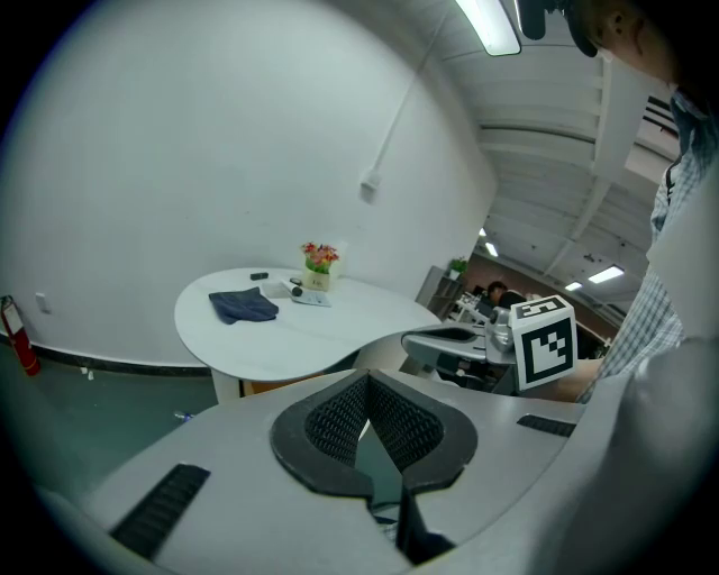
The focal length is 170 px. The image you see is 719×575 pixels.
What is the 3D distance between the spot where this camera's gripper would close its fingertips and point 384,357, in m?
0.895

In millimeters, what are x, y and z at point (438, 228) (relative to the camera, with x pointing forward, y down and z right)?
(1349, -499, 654)

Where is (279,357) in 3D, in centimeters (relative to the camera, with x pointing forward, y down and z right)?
(31.8, 14.8, -17.3)

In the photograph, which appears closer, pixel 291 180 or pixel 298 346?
pixel 298 346

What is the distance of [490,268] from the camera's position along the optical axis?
4.306m

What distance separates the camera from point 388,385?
0.085 metres

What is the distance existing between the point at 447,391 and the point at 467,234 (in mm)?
2117

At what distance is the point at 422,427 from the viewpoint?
2.37 inches

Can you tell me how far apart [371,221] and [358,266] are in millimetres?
281

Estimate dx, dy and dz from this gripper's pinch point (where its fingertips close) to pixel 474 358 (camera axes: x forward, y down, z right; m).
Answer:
(0.037, 0.020, 0.106)

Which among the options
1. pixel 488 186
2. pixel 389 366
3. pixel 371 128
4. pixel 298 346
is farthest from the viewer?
pixel 488 186

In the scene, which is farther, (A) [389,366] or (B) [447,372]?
(A) [389,366]

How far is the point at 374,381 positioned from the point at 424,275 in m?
1.542

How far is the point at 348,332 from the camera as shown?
1.660 feet

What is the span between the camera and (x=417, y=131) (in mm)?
820

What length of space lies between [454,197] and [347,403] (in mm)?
1699

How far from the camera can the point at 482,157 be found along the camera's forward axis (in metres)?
1.293

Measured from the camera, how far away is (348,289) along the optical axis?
867mm

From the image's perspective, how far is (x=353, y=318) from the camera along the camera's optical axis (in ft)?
1.977

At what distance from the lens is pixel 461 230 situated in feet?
5.232

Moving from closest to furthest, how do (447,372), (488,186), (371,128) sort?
(447,372)
(371,128)
(488,186)

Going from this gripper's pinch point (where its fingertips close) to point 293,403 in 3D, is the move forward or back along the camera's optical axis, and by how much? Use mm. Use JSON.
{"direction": "back", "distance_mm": 43}

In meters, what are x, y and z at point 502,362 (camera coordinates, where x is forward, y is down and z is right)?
(0.129, 0.073, 0.136)

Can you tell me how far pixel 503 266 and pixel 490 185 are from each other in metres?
3.590

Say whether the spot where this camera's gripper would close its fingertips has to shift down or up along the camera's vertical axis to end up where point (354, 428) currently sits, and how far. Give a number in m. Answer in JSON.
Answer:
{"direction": "down", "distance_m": 0.030}

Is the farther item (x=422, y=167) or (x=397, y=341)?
(x=422, y=167)

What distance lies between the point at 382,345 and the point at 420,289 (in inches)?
34.20
